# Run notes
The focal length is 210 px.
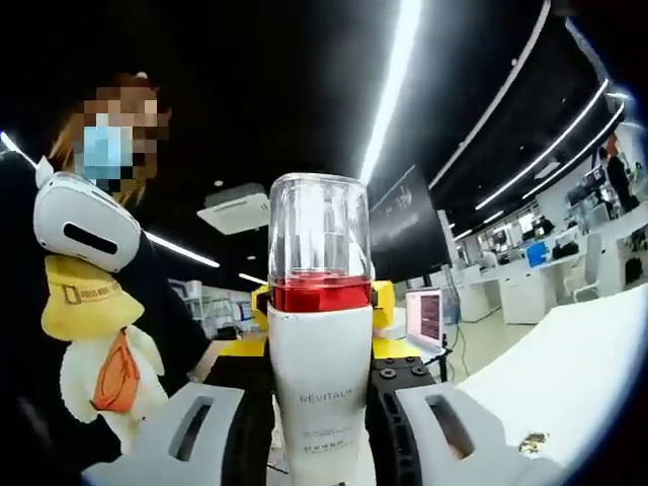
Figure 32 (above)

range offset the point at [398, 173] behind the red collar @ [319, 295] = 3083 millimetres.
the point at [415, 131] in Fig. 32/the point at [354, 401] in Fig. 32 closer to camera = The point at [354, 401] in Fig. 32.
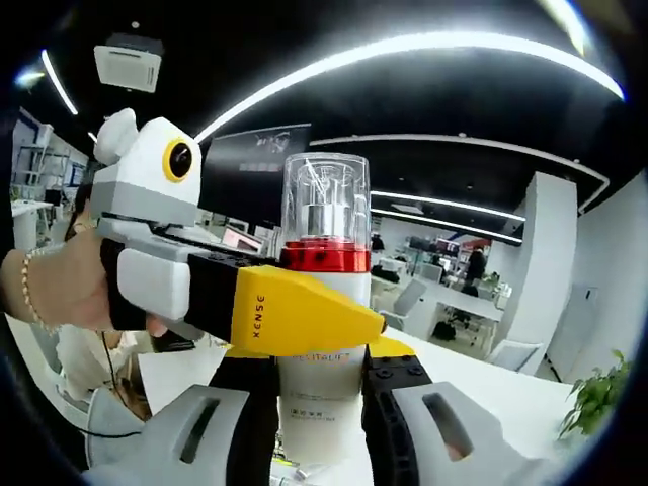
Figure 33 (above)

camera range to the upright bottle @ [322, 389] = 74 millimetres.
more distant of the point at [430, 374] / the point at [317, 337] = The point at [430, 374].
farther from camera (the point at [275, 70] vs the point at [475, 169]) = The point at [475, 169].
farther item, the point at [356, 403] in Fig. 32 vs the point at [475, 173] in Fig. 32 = The point at [475, 173] in Fig. 32.
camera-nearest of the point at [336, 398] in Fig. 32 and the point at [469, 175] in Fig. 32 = The point at [336, 398] in Fig. 32.
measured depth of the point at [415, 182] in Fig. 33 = 4129 millimetres.
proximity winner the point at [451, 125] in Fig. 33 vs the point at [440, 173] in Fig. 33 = The point at [451, 125] in Fig. 33.
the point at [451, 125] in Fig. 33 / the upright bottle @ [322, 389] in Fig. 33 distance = 2981 millimetres.
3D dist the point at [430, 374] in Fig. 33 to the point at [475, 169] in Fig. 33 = 3443 millimetres.
